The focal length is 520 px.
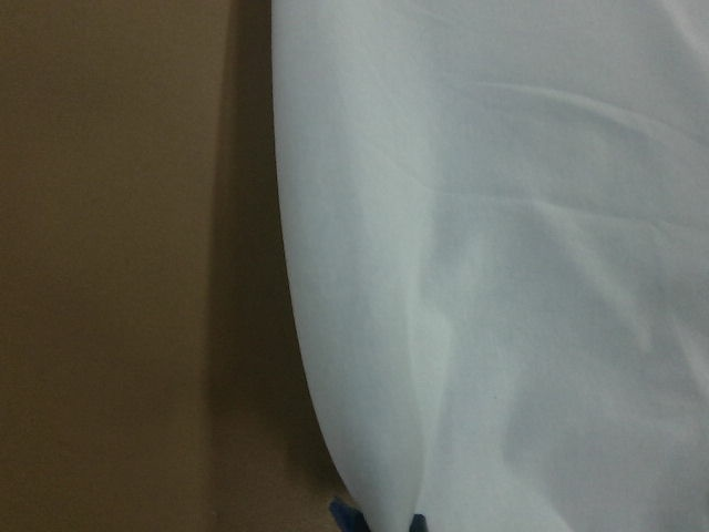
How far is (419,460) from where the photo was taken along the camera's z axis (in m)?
0.184

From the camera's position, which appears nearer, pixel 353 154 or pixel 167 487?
pixel 167 487

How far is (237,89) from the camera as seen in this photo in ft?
0.669

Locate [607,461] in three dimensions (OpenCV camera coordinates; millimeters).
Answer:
(109, 83, 223)

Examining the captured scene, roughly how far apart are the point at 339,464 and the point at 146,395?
0.073 m

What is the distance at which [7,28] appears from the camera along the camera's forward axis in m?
0.184

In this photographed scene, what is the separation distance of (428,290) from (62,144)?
0.482 ft

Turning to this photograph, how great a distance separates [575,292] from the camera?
23.2 centimetres

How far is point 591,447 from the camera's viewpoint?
221 mm

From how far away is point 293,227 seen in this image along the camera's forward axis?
19.5 centimetres

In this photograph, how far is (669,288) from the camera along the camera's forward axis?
0.812 ft

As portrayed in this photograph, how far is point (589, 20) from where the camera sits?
0.257 m

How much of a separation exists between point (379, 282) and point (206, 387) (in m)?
0.073

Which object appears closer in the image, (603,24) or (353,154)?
(353,154)

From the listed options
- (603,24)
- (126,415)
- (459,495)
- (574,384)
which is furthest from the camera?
(603,24)

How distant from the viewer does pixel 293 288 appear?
188 millimetres

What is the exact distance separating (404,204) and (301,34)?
8.2 centimetres

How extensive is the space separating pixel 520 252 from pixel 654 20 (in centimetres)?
15.4

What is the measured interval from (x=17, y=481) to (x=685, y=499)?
0.878 feet

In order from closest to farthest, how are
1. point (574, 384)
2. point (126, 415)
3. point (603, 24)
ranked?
point (126, 415) < point (574, 384) < point (603, 24)

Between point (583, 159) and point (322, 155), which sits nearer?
point (322, 155)

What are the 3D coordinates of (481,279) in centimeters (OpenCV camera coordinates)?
(5.4, 0.5, 22.0)

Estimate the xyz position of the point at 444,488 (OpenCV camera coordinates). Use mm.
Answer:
(35, 85, 200)
